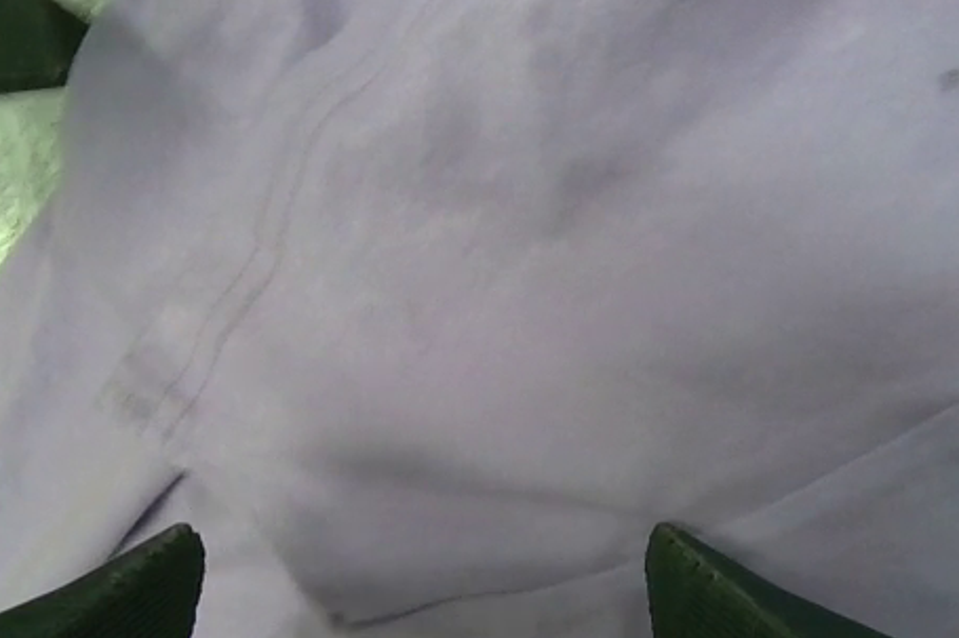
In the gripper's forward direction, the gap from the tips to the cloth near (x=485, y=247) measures 0.063 meters.
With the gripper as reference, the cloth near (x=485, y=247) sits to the right.
